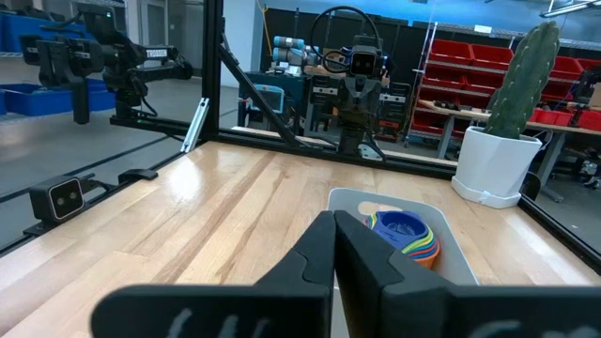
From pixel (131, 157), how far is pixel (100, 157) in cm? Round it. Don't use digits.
twenty-five centimetres

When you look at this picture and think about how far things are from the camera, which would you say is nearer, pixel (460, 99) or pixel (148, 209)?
pixel (148, 209)

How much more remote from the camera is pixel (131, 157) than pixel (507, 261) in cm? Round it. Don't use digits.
two hundred thirty-eight centimetres

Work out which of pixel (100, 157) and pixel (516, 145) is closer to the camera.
pixel (516, 145)

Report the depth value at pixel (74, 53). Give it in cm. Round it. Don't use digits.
sixty-two centimetres

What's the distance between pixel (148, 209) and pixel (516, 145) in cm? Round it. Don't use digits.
sixty-three centimetres

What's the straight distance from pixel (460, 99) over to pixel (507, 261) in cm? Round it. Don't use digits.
three hundred eighty-four centimetres

